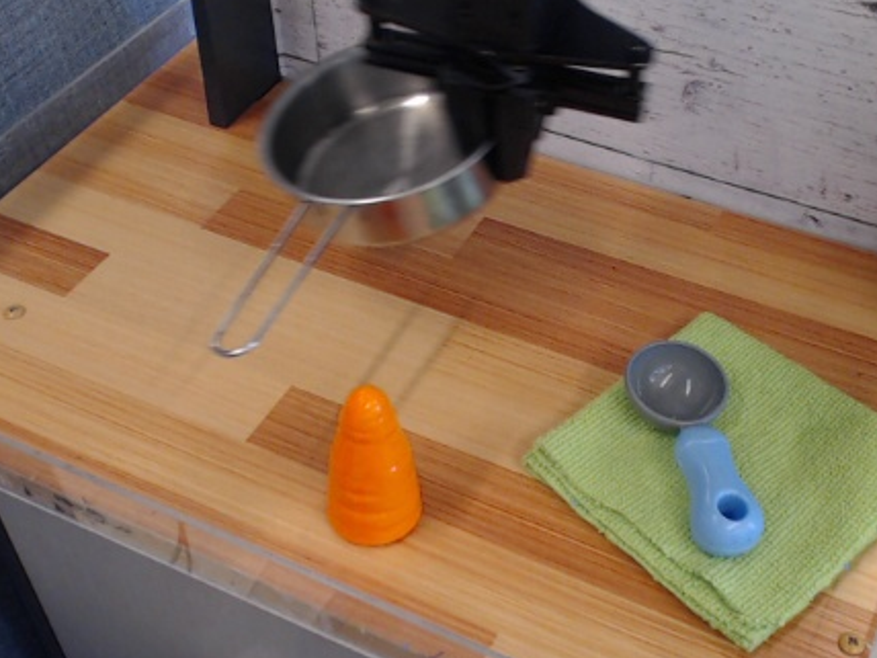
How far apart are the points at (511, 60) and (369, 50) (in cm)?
5.1
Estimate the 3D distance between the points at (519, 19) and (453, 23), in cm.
2.4
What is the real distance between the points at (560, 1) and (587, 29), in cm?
1.6
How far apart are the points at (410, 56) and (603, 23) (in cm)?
7.0
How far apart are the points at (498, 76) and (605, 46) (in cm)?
4.2
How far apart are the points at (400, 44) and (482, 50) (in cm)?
4.0
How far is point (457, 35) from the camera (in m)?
0.415
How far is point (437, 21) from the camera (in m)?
0.420
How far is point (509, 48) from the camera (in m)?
0.413
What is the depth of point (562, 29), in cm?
41.7
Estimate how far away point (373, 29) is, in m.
0.437
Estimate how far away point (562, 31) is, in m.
0.417
